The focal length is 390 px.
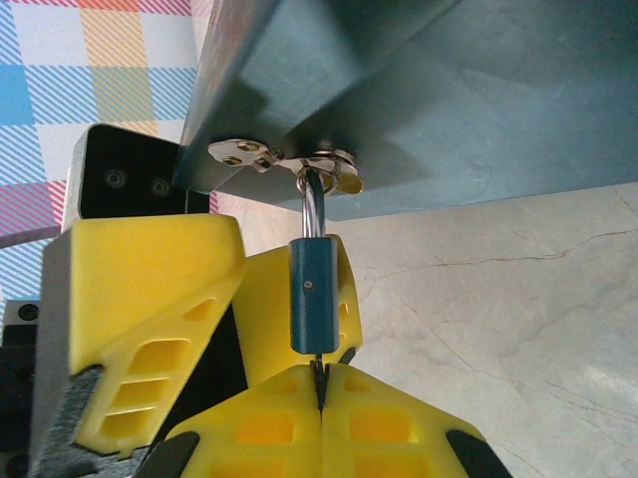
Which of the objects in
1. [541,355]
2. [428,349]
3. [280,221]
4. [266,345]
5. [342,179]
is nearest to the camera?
[342,179]

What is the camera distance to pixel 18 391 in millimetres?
113

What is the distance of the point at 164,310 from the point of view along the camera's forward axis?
7.2 centimetres

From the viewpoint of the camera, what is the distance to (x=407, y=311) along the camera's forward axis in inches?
8.78

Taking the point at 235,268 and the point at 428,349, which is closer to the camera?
the point at 235,268

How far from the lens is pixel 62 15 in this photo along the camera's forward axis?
59.9cm

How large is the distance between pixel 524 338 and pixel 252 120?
0.454ft

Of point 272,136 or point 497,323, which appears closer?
point 272,136

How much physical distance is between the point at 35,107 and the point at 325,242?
69.9 cm

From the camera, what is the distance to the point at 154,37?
65.5 centimetres

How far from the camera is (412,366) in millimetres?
227

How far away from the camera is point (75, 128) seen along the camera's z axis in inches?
24.36

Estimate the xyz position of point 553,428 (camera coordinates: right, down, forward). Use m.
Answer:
(0.092, 0.072, 0.149)

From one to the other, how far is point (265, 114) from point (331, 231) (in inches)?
8.81

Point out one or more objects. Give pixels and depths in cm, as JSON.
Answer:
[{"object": "key", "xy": [318, 372], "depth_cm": 8.4}, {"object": "padlock", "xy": [314, 294], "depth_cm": 8.1}]

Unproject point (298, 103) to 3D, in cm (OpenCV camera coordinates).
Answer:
(-0.3, -2.3, 6.6)

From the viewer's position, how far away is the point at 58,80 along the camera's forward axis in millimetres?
604

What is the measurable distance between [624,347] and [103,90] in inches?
28.67
